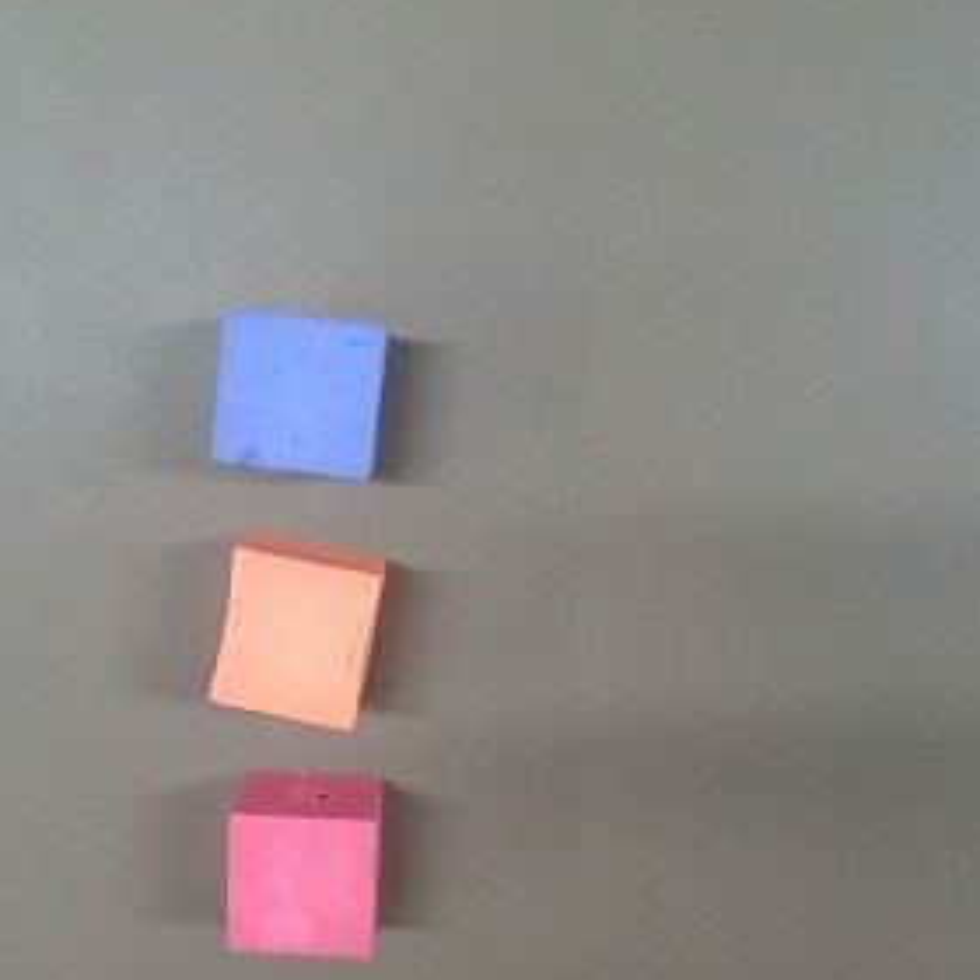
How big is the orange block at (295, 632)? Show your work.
Actual size ≈ 7.0 cm
Opposite edges: (280, 714), (313, 542)
Size in pixels = √((313 - 280)² + (714 - 542)²) = 175 px
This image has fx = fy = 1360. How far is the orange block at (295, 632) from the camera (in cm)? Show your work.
Distance = focal length × actual size / size in pixels = 1360 × 7.0 / 175 = 54.4 cm
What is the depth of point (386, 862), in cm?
60.8
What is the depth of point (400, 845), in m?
0.606
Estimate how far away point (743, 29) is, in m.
0.548
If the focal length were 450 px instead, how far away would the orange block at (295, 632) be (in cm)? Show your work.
Distance = focal length × actual size / size in pixels = 450 × 7.0 / 175 = 18.0 cm
